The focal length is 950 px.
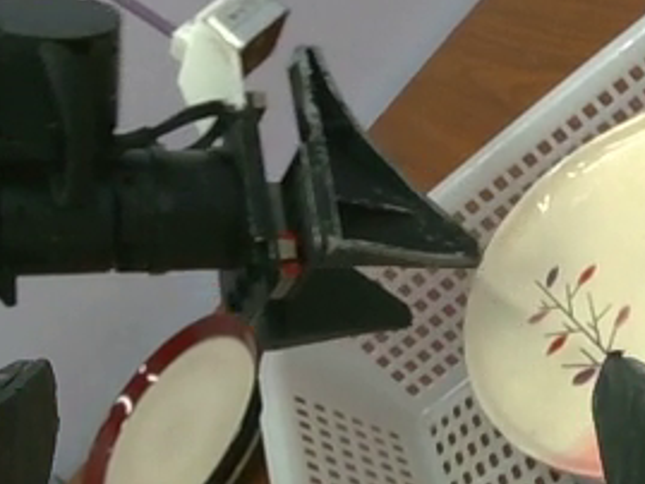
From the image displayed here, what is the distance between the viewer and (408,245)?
409 mm

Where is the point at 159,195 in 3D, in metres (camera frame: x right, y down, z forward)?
(-0.070, -0.020, 0.406)

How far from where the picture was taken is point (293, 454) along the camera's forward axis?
0.500 meters

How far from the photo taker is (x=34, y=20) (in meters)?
0.368

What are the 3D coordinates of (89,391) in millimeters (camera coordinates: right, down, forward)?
(-219, 141, 887)

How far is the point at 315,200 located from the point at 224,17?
0.119 metres

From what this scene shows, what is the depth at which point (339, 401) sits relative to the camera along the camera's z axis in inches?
22.10

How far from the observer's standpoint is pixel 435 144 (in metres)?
0.773

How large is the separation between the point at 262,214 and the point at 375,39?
50.7cm

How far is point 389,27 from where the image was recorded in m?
0.877

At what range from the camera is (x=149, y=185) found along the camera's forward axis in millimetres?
405

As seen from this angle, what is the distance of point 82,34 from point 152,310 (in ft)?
1.770

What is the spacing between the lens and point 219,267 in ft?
1.428

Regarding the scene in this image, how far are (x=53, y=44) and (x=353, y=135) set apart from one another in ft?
0.430

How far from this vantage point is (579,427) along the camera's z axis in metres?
0.418

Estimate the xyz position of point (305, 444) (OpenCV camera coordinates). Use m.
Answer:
(-0.009, 0.110, 0.512)
